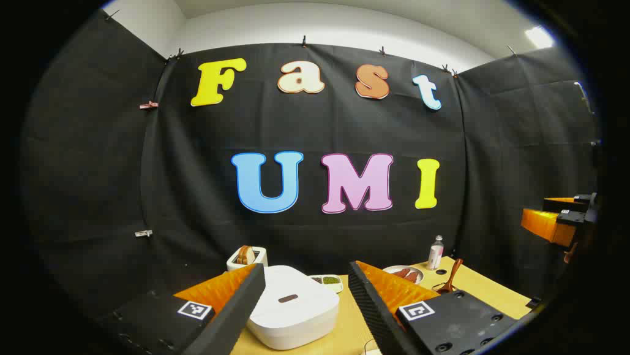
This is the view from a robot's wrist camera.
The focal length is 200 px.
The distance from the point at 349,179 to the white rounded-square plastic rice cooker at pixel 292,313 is 70.1 cm.
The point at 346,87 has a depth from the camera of 93.3 cm.
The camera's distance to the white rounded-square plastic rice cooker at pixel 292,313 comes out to 33.1 cm.
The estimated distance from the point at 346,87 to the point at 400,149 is 46.3 cm.
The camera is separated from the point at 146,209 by 71.9 cm.
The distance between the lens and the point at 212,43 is 86.8 cm.
